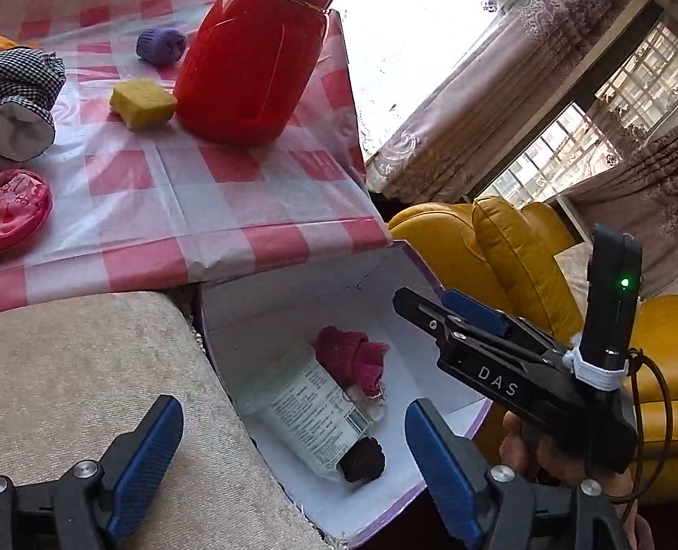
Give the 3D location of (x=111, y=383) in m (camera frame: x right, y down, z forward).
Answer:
(-0.088, 0.041, 0.108)

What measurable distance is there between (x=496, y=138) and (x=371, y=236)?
118.4cm

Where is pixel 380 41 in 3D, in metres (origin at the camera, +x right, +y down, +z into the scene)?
(0.149, -0.703, 0.857)

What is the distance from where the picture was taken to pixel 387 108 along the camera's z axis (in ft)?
3.975

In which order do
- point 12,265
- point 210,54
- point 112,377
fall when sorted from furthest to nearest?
point 210,54
point 12,265
point 112,377

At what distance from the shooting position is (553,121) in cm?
157.3

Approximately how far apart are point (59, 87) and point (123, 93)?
6.9 centimetres

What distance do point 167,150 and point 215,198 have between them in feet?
0.246

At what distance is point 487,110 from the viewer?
1.087 meters

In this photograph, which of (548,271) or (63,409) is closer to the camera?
(63,409)

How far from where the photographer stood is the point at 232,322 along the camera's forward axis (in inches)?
13.97

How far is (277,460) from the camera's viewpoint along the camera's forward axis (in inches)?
11.82

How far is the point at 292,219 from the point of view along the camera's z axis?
0.307m

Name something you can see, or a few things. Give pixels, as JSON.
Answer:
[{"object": "checked sock", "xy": [17, 86]}]

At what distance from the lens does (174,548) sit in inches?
2.78

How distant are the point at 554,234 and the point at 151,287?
1.287m

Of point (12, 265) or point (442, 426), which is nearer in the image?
point (442, 426)

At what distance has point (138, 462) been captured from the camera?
6.7 cm
